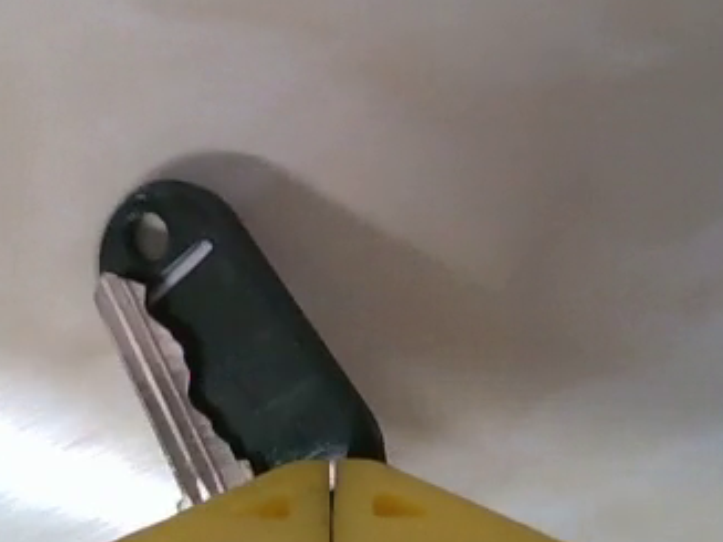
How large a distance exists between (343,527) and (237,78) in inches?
2.15

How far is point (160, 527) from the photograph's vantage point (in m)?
0.078

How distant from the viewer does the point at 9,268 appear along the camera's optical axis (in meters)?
0.113

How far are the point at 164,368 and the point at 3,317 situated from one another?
0.089ft

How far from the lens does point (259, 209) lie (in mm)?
109

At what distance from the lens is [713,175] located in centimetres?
10.5

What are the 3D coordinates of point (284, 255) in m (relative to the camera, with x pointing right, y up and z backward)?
(-0.010, 0.002, -0.111)

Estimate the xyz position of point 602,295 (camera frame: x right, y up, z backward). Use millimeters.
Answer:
(30, -3, -110)

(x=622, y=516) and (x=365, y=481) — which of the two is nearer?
(x=365, y=481)

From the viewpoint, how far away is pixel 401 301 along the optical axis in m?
0.112

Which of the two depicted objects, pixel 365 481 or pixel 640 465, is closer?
pixel 365 481

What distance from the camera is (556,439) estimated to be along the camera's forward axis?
11.6 cm

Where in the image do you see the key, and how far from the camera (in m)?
[246,346], 0.102 m

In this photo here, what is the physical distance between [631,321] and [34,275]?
0.252 feet

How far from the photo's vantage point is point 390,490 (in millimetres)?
85

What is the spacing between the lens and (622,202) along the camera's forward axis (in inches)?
4.20
